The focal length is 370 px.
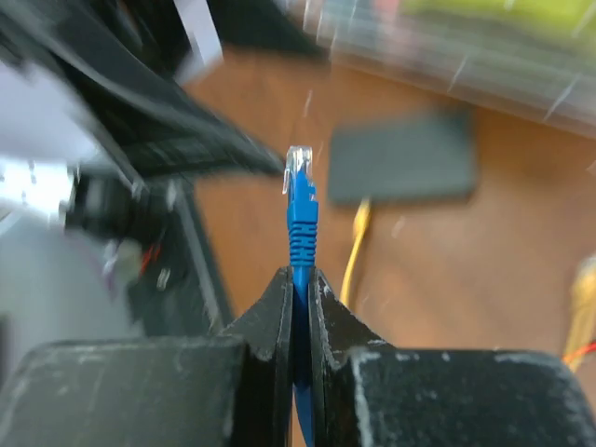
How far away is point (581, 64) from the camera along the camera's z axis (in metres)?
0.312

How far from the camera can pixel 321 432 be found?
7.1 centimetres

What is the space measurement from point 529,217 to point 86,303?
2.069ft

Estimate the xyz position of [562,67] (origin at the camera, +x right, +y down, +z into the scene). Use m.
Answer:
(0.231, -0.146, 0.326)

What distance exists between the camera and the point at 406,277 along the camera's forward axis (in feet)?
1.257

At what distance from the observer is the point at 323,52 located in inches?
8.90

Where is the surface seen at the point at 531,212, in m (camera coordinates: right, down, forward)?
(0.218, -0.016, 0.350)

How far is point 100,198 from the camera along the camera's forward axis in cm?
43.8

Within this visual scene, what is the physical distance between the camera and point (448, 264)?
369mm

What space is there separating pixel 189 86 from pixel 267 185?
29.3 centimetres

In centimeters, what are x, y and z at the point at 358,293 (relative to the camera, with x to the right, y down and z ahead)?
(5.8, 7.0, 40.0)

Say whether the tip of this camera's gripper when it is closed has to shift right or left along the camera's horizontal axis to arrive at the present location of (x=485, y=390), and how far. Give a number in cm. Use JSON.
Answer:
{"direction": "right", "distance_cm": 1.7}

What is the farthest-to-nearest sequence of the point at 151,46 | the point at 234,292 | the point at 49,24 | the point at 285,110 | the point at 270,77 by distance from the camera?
the point at 270,77
the point at 285,110
the point at 234,292
the point at 151,46
the point at 49,24

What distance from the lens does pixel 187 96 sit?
0.161 m

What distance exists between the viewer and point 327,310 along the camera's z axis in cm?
9.5

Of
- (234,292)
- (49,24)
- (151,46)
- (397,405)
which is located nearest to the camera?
(397,405)

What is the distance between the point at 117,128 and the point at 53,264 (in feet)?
2.060

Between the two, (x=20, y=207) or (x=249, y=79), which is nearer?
(x=20, y=207)

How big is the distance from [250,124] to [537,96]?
0.370 m

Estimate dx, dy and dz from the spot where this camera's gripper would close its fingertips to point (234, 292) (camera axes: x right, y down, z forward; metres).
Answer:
(-0.090, 0.064, 0.323)

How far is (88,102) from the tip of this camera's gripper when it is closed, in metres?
0.113

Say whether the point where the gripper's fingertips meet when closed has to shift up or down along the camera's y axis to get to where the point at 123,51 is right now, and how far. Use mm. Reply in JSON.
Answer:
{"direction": "up", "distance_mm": 88}

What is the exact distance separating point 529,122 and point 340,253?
0.242 m

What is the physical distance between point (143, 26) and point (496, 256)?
0.342 metres

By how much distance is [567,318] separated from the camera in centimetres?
31.3

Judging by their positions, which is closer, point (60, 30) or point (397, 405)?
point (397, 405)

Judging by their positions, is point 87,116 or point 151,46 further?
point 151,46
